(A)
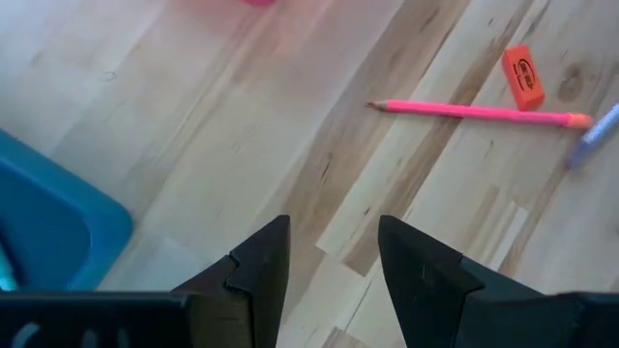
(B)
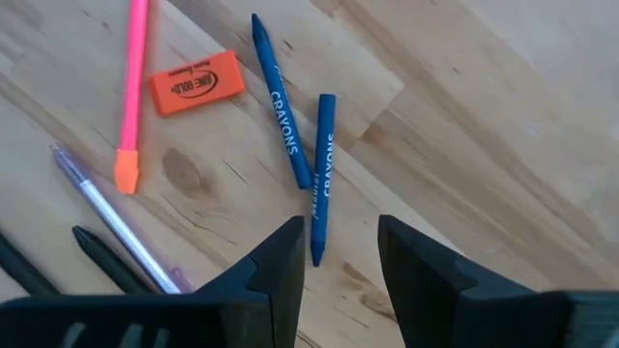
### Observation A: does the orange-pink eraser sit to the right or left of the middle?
right

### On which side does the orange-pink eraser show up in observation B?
left

